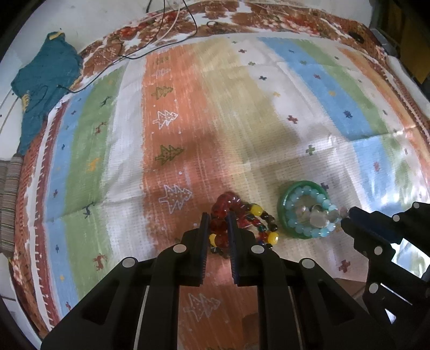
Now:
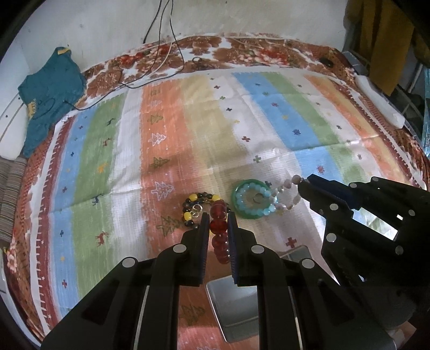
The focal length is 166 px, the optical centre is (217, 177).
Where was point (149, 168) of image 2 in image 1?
[154, 163]
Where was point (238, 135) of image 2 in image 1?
[281, 113]
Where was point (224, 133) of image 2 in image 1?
[261, 110]
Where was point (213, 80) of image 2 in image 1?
[236, 43]
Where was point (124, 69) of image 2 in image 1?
[125, 41]
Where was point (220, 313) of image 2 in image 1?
out of view
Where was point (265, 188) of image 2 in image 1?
[324, 195]
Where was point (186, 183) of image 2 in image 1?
[211, 186]
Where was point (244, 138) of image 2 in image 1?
[289, 118]
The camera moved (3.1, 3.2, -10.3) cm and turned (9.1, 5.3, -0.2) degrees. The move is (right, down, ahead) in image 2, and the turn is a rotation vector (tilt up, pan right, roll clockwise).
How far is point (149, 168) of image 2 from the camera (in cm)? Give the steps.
Same point in image 1: (154, 163)
Lens distortion: too large to triangulate
Depth ≈ 30.9 cm
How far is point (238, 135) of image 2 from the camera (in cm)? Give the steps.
Same point in image 1: (281, 113)
Lens distortion: too large to triangulate
Depth ≈ 35.2 cm
